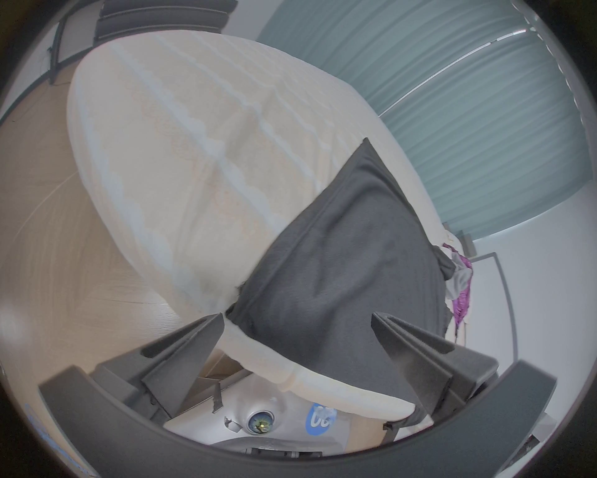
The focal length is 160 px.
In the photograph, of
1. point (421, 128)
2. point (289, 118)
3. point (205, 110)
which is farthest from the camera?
point (421, 128)

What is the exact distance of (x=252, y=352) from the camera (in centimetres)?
11.1

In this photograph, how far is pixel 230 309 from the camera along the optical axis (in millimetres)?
94

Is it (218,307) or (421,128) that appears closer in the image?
(218,307)

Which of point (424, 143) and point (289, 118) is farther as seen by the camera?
point (424, 143)

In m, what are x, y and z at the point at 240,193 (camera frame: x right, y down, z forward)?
(-0.042, -0.034, 0.115)

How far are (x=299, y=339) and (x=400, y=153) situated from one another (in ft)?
3.644

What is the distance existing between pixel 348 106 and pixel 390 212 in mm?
454

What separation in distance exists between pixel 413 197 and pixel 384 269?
47.4cm

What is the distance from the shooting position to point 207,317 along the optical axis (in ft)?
0.260

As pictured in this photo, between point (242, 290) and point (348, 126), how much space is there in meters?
0.418

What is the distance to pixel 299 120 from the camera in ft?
0.654

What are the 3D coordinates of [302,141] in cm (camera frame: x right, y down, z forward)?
(0.6, -12.2, 18.4)

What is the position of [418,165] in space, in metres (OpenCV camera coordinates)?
(1.161, -0.706, 1.253)

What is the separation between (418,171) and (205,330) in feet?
6.130

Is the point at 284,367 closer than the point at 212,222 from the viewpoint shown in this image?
No

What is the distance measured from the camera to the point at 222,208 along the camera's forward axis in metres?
0.103

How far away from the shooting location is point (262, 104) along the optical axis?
162 mm

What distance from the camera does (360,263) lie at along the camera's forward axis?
173mm

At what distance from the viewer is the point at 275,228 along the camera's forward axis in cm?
12.4

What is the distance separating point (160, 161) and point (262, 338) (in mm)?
140

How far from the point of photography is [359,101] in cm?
72.2

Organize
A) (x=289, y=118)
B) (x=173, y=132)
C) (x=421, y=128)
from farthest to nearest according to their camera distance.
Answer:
(x=421, y=128) > (x=289, y=118) > (x=173, y=132)
